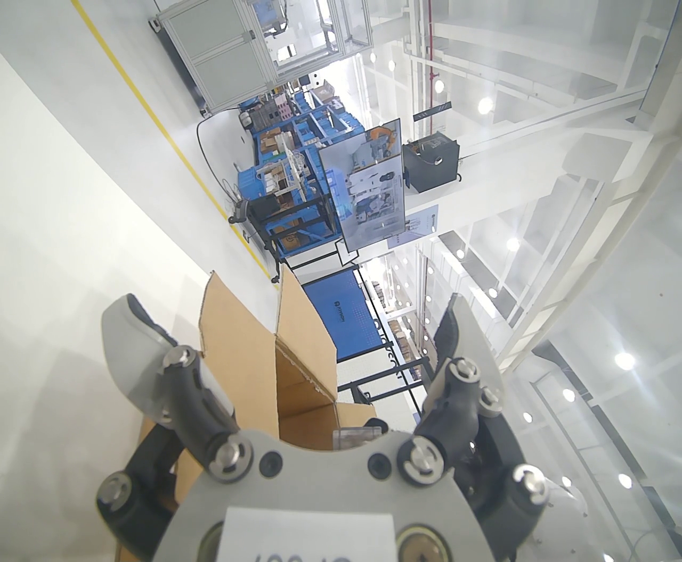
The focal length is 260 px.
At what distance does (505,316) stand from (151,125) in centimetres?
629.2

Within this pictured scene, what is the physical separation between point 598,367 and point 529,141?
384.4cm

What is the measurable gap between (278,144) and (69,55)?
321.4 cm

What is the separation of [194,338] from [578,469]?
6.930 meters

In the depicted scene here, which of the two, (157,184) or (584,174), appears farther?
(584,174)

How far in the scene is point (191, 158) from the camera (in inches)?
83.92

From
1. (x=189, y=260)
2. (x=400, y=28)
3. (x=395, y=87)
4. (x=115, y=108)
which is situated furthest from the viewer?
(x=395, y=87)

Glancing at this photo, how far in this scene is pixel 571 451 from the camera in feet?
14.251

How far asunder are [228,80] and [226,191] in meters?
1.195

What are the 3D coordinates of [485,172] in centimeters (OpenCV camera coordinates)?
(225.8, -159.8, 350.8)

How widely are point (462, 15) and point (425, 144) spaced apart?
2.516 meters

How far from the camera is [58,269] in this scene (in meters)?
0.224

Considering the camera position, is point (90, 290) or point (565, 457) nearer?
point (90, 290)

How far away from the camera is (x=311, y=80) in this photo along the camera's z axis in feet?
17.514

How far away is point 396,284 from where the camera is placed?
5.721 metres

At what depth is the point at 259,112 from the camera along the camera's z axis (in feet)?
14.019

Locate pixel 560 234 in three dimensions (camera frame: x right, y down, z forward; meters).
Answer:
(3.917, -0.855, 4.050)

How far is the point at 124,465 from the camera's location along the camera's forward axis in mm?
212

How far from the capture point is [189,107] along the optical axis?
2.449 meters

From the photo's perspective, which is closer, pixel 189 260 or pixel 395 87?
pixel 189 260

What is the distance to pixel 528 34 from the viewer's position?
9.886 ft

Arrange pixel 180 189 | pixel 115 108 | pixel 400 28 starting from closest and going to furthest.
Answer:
pixel 115 108
pixel 180 189
pixel 400 28

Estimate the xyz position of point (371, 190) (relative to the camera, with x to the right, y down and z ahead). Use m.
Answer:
(0.547, -1.155, 3.073)
